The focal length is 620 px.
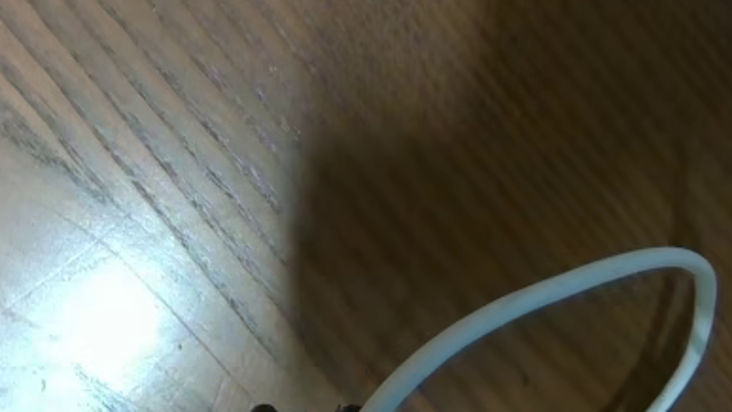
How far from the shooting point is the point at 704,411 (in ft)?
0.515

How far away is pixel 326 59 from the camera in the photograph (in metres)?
0.136

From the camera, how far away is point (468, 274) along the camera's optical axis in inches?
5.77

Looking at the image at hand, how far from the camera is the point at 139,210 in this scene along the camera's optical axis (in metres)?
0.137

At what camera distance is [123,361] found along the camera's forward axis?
0.142 metres

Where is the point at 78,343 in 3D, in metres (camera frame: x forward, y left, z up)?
(0.140, 0.069, -0.033)

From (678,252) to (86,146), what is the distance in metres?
0.139

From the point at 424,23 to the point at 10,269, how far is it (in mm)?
110

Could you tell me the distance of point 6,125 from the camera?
0.431 feet

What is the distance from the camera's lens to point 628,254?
15.0 centimetres

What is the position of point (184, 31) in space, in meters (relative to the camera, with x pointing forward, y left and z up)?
(0.133, 0.040, 0.038)

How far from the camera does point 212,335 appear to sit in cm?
14.3

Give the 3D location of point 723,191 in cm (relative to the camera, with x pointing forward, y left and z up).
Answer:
(15.0, -8.2, 0.3)

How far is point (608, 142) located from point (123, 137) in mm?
110

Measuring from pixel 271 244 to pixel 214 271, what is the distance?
0.015m

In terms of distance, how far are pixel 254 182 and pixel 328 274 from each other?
0.028 m

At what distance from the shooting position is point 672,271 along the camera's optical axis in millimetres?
151

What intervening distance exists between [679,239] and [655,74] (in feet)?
0.127
